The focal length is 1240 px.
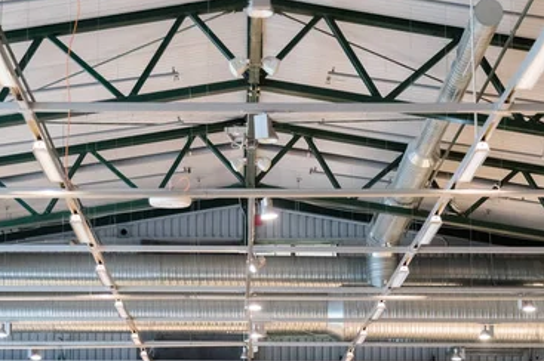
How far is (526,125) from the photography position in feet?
61.6

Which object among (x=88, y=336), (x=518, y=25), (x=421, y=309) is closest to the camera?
(x=518, y=25)

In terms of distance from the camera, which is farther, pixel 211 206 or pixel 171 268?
pixel 211 206

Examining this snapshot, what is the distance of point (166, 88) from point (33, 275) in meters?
7.05

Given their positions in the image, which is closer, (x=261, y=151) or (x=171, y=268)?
(x=261, y=151)

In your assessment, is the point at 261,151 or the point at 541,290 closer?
the point at 261,151

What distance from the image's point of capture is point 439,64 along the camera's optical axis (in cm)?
1973

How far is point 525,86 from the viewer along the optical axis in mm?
14182

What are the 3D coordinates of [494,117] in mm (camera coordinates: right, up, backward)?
(2854, 809, -15878)

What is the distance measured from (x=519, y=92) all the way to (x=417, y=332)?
990 centimetres

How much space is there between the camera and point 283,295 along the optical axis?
26.7m

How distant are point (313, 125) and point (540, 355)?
1371 cm

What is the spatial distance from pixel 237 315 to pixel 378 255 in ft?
12.0

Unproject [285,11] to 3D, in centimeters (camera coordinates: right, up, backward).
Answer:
(20, 259, -1879)

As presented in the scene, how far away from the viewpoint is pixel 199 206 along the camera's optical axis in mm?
32308

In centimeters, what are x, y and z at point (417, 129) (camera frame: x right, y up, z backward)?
(275, 97, -2340)

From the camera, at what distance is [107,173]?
2691cm

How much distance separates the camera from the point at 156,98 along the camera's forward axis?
19.0m

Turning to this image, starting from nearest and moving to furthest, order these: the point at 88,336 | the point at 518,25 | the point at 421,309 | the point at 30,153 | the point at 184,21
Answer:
the point at 518,25
the point at 184,21
the point at 30,153
the point at 421,309
the point at 88,336

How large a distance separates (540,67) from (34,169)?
14151 millimetres

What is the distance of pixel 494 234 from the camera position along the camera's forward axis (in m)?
32.3

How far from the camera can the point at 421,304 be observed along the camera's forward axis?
92.1ft

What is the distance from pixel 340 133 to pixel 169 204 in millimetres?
5364
